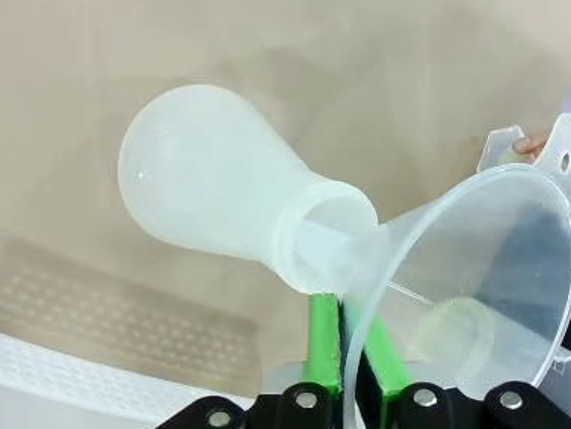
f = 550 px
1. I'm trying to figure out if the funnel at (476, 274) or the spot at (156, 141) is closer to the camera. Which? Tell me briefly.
the funnel at (476, 274)
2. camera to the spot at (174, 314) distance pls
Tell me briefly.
Approximately 380 mm.
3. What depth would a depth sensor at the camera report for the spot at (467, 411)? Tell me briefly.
102 mm.
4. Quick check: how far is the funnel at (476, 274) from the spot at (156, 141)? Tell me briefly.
I'd say 221 mm.
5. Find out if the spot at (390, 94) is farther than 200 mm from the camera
Yes.
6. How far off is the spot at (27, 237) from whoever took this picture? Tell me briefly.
Roughly 314 mm from the viewpoint.
